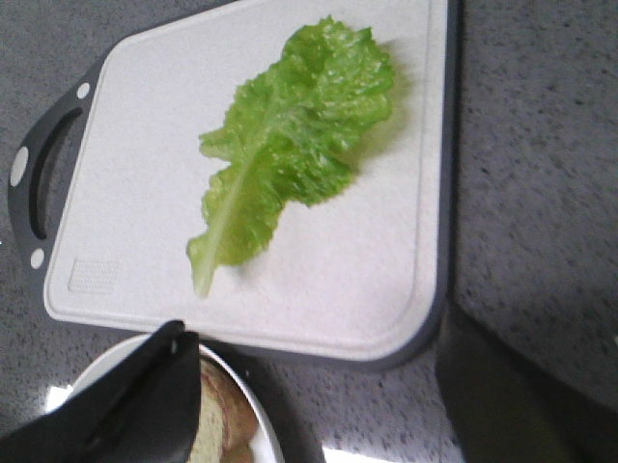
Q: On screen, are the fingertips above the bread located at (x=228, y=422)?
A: Yes.
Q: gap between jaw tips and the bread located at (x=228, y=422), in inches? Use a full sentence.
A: Measured at the fingertips, my distance to the bread located at (x=228, y=422) is 5.3 inches.
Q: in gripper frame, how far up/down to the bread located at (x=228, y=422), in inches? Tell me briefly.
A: You'd move 3.9 inches down.
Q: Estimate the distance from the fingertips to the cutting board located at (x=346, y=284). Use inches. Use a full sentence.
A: The distance from the fingertips to the cutting board located at (x=346, y=284) is 4.9 inches.
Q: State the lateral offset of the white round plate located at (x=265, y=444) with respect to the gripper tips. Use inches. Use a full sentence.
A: The horizontal offset in the image from the tool tip to the white round plate located at (x=265, y=444) is 0.9 inches to the left.
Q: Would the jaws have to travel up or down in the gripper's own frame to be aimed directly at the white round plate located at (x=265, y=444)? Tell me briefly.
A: The gripper should go down.
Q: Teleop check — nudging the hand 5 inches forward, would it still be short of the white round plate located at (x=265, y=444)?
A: no
